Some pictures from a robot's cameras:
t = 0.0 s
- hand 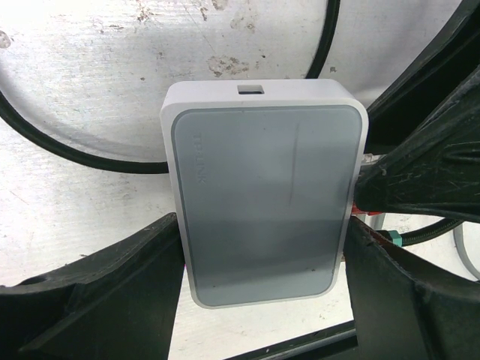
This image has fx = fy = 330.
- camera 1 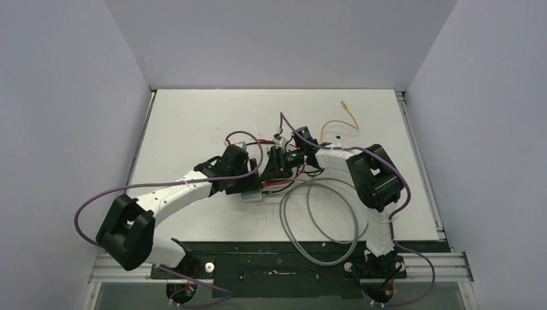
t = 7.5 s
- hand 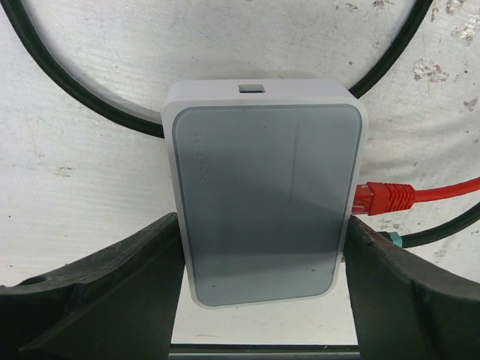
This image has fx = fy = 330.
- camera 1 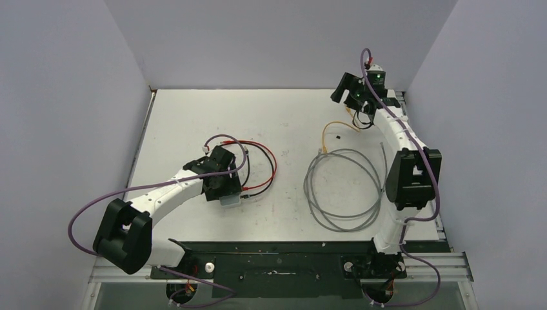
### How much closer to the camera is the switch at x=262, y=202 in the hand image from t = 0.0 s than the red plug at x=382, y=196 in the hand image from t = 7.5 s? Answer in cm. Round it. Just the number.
2

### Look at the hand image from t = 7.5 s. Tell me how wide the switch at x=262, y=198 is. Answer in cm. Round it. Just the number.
7

